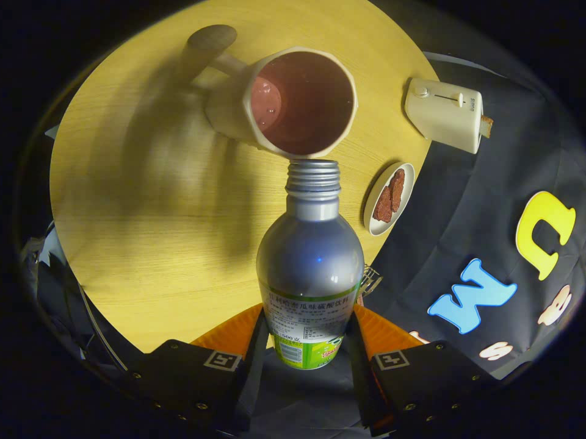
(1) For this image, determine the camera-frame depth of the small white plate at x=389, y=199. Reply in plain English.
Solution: The small white plate at x=389, y=199 appears at a camera distance of 41.8 cm.
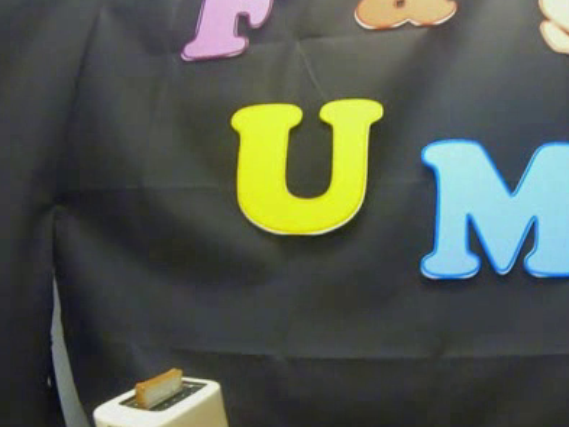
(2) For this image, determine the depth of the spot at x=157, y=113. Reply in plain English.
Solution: The spot at x=157, y=113 appears at a camera distance of 110.1 cm.
